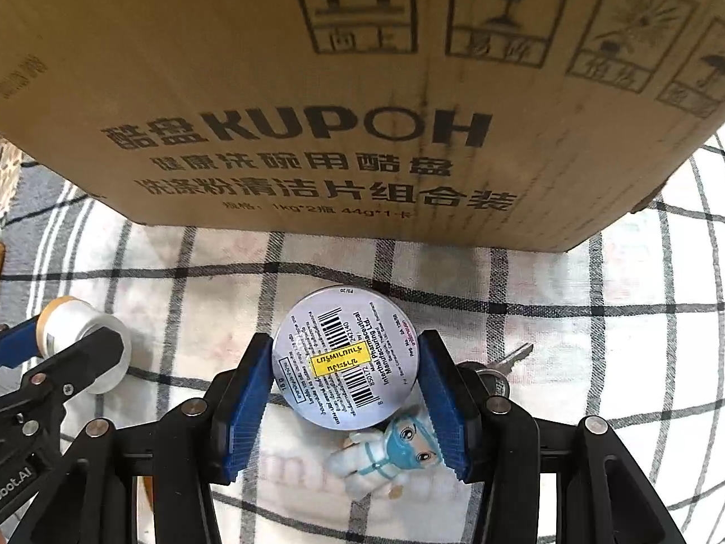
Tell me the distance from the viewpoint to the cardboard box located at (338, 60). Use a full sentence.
The range from the camera to the cardboard box located at (338, 60) is 5.2 cm.
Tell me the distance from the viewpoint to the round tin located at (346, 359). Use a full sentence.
The range from the camera to the round tin located at (346, 359) is 10.1 cm.
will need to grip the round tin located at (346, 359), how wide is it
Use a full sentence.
The breadth of the round tin located at (346, 359) is about 4.6 cm.
